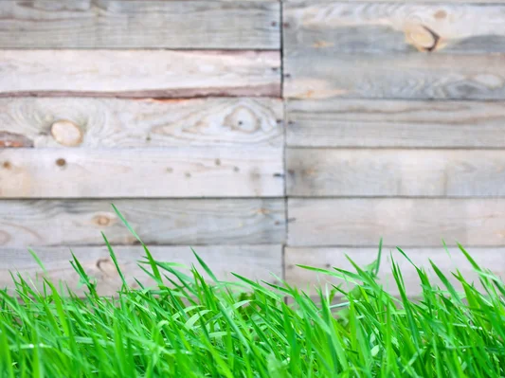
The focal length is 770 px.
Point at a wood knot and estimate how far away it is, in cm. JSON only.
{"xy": [423, 38], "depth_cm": 156.9}
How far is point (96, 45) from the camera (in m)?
1.533
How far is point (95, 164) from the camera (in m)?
1.539
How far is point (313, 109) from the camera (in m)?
1.566
